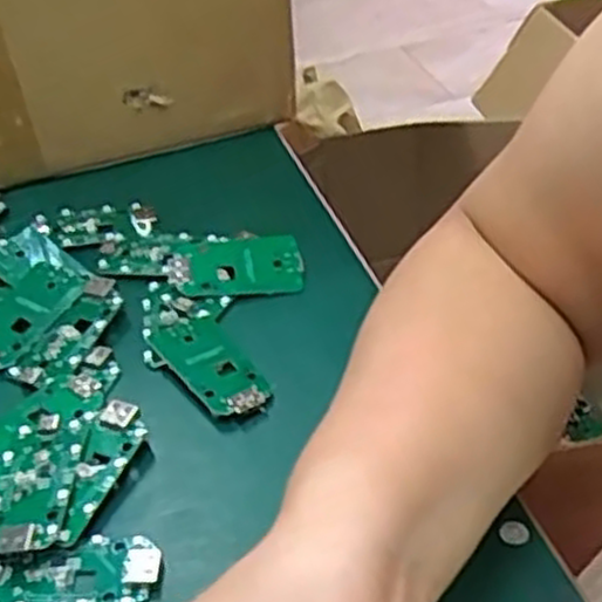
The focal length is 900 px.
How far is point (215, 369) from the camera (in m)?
0.391
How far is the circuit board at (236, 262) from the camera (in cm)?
43.3
